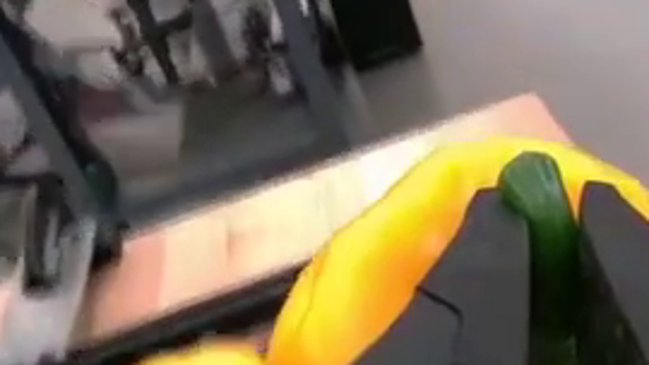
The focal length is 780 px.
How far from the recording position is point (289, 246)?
1.663 ft

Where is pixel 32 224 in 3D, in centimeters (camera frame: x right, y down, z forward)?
(-18.5, 2.5, 54.2)

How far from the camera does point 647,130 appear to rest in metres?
1.732

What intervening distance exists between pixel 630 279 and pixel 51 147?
1.710m

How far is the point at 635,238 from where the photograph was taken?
0.082m

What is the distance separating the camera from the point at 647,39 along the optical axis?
204.4 cm

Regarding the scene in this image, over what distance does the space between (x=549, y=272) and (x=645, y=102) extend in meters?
1.904

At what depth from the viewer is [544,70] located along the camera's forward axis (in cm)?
209.5

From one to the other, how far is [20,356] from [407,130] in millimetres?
1682

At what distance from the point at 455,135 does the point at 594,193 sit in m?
0.451

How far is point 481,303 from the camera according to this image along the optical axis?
0.230 ft

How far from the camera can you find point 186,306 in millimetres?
457

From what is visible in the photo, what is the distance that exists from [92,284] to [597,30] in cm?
195.2

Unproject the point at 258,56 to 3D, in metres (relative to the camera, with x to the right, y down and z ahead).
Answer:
(-0.181, -0.363, 2.248)

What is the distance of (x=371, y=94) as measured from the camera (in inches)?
91.24

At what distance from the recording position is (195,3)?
265.9 centimetres

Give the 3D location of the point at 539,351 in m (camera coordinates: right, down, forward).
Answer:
(0.025, 0.020, 0.091)

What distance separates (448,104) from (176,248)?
1.655 meters
